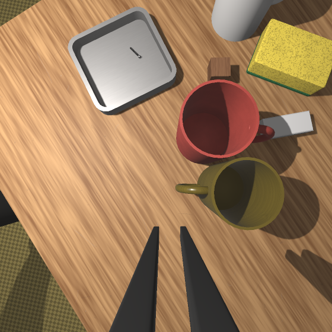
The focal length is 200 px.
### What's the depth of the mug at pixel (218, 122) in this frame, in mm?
329

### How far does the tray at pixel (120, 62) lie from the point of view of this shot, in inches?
13.3

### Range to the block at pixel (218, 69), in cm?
30.8

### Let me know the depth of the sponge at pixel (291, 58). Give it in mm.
299

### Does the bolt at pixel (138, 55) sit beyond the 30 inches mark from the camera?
No.

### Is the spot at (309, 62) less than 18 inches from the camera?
Yes.

